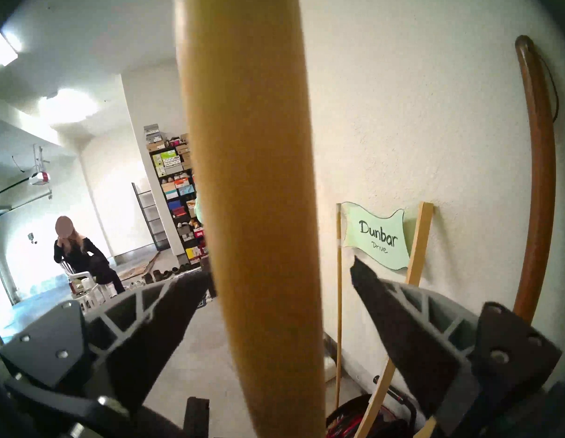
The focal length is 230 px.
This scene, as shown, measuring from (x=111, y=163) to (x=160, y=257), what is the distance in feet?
8.548

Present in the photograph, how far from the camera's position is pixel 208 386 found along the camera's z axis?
1.253 m

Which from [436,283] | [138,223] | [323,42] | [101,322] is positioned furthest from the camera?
[138,223]

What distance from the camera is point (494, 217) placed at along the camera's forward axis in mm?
301

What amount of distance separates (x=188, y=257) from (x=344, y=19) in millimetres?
3658

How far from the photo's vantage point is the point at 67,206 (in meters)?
4.679

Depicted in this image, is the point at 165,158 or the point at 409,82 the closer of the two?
the point at 409,82

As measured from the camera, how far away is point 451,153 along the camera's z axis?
34.1cm

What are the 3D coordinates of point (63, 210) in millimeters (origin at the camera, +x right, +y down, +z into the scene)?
(-5333, -202, 4652)

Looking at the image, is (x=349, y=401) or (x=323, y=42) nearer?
(x=323, y=42)

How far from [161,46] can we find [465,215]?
4.002m

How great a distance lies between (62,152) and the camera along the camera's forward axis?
14.204ft

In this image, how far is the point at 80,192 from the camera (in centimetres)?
474.6

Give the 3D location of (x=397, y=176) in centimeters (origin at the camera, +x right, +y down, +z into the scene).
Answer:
(24.0, -8.8, 46.0)

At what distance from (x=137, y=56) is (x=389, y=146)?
397.5 cm

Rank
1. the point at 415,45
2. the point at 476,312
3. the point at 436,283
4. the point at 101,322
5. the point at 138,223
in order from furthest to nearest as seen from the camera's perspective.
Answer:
the point at 138,223 > the point at 436,283 > the point at 476,312 > the point at 415,45 > the point at 101,322

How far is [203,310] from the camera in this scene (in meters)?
2.195

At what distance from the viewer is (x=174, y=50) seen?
2968 millimetres

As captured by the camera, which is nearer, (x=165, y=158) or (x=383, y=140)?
(x=383, y=140)

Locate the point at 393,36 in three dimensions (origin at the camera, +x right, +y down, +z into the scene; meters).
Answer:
(0.202, -0.331, 0.352)

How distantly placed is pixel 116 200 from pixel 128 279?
238.0 centimetres

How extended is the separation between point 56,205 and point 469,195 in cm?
721.1

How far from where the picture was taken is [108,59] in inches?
100.75
